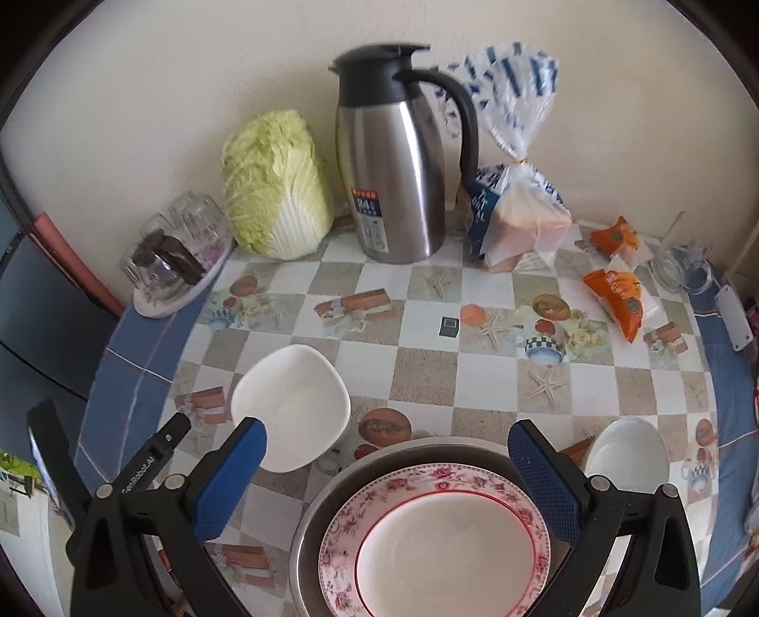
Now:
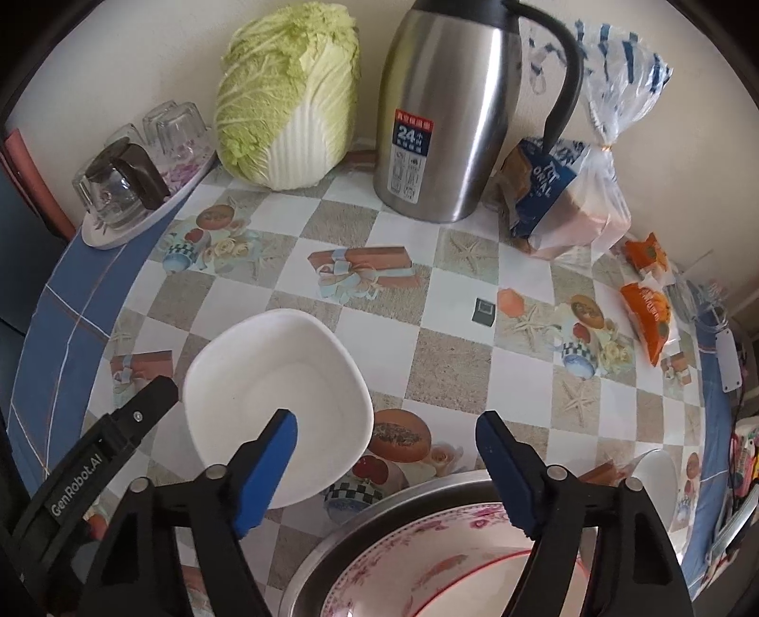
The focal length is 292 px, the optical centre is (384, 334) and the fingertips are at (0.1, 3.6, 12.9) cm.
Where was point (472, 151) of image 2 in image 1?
[419, 200]
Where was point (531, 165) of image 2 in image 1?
[469, 197]
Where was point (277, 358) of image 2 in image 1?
[294, 382]
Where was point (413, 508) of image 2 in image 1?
[376, 468]
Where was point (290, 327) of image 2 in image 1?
[297, 357]
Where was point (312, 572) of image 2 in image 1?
[311, 519]
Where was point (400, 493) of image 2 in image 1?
[364, 458]
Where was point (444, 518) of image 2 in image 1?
[406, 476]
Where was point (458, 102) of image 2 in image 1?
[394, 167]
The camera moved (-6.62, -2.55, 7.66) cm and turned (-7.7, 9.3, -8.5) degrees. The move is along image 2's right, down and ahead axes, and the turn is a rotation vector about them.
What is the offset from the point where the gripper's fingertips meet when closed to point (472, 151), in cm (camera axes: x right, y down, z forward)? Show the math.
Same point in image 1: (419, 200)
Lens distortion: too large to triangulate
Depth by eye ≈ 21.3 cm
Right of the camera ≈ 7.7 cm
Down from the camera ≈ -16.2 cm
Offset = (right, down, depth) - fingertips = (7.7, -16.2, 21.3) - (0.1, 3.6, 12.9) = (7.6, -19.8, 8.4) cm
Would closing now pinch that exact spot? no
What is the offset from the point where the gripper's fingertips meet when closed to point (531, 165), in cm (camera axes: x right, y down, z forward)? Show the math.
Same point in image 1: (469, 197)
Lens distortion: too large to triangulate
Depth by eye ≈ 22.5 cm
Right of the camera ≈ 14.4 cm
Down from the camera ≈ -16.6 cm
Offset = (right, down, depth) - fingertips = (14.4, -16.6, 22.5) - (0.1, 3.6, 12.9) = (14.3, -20.2, 9.6) cm
Would closing now pinch that exact spot? no
